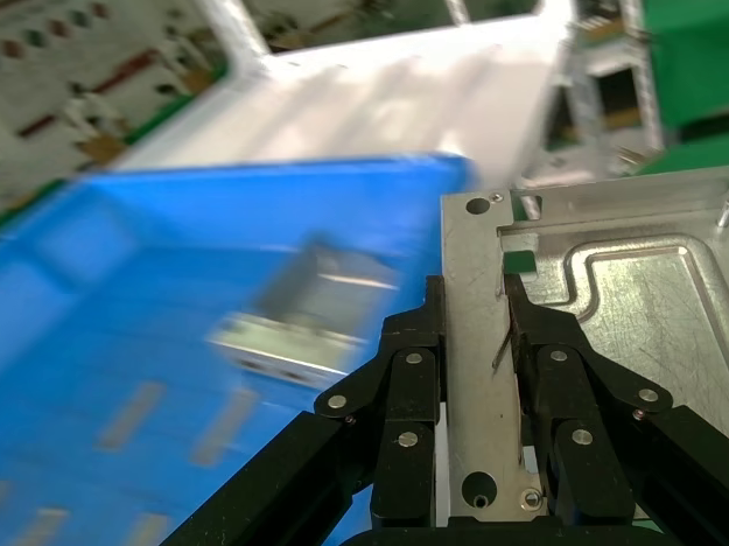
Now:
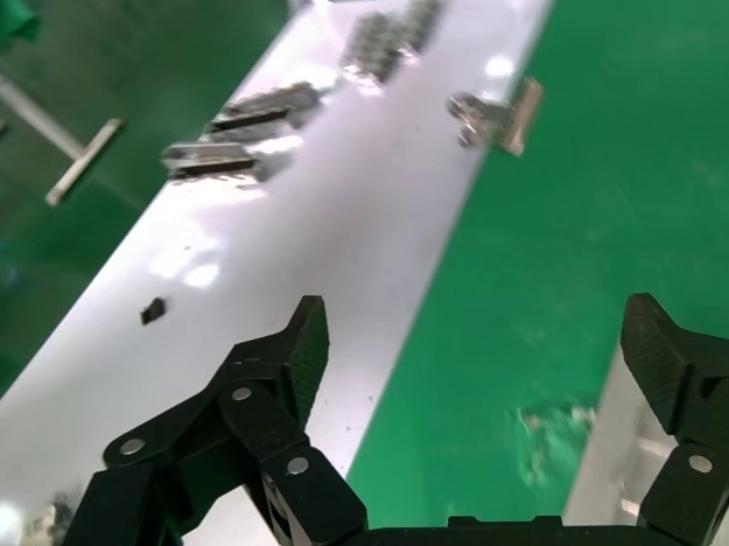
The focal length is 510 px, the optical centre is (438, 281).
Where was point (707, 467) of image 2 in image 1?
on the gripper
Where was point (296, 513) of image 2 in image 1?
on the gripper
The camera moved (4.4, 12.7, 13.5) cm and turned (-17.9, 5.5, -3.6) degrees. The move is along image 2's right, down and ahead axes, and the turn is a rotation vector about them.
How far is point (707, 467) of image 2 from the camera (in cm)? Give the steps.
Same point in image 1: it moves with the camera, so can't triangulate
Depth by eye ≈ 8.6 cm
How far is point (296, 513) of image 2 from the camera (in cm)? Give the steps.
Same point in image 1: it moves with the camera, so can't triangulate
Depth by eye ≈ 8.0 cm
